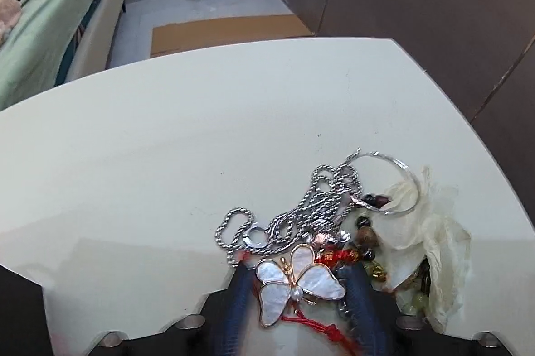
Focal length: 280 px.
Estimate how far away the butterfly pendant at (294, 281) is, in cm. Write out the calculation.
Physical size: about 3.4 cm
Opposite edges: (258, 295), (328, 268)
Size in the image = sqrt((328 - 258)^2 + (295 - 268)^2) = 75 px
Depth = focal length * physical size / size in the image = 280 * 3.4 / 75 = 12.7 cm
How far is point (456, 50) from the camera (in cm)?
50.3
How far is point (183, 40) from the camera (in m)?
0.91
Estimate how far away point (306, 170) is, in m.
0.16
